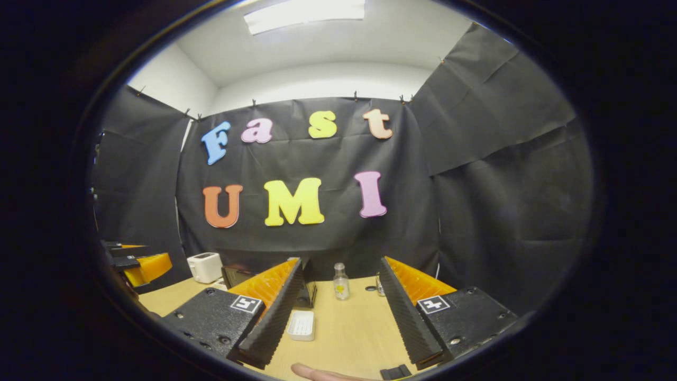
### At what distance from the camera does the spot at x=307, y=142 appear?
It's 105.8 cm away.

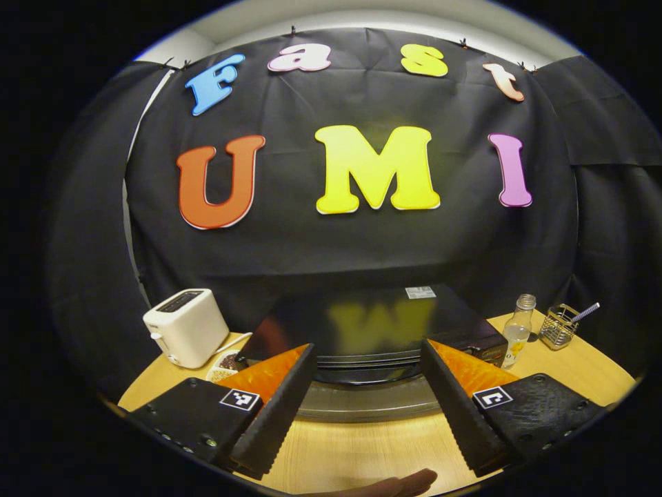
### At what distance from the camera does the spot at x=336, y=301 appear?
It's 35.3 cm away.

